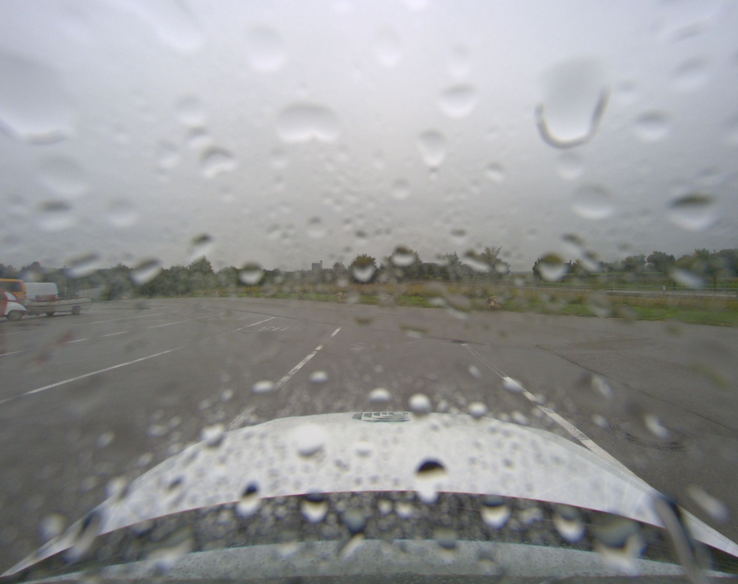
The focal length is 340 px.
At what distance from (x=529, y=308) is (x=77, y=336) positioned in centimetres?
1632

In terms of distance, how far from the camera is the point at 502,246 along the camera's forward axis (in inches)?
2545

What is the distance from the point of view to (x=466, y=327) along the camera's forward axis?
1104 centimetres

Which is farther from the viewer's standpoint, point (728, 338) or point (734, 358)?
point (728, 338)

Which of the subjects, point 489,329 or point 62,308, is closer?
point 489,329

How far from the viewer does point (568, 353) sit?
6.86 m

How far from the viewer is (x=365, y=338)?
9.64 metres

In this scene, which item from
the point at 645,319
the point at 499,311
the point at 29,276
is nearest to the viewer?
the point at 645,319

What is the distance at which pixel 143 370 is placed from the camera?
6.45 m

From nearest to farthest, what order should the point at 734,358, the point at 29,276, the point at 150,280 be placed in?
1. the point at 734,358
2. the point at 29,276
3. the point at 150,280

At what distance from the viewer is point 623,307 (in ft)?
37.8

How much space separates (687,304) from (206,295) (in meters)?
48.1

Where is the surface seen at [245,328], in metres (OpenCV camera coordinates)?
(-4.31, 1.26, 12.20)

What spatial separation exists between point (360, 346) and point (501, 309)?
8.92m

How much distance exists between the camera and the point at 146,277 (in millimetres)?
68844

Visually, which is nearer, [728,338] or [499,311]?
[728,338]

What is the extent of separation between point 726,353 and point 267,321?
44.0ft

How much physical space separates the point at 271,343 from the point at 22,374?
4.58m

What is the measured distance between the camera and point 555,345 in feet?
25.0

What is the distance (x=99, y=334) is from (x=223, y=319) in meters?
4.52

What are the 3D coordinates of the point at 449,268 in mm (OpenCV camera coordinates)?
(18893, -5316, 79103)

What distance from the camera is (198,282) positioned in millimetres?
75702

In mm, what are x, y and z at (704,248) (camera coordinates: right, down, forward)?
(73652, -9277, 73547)
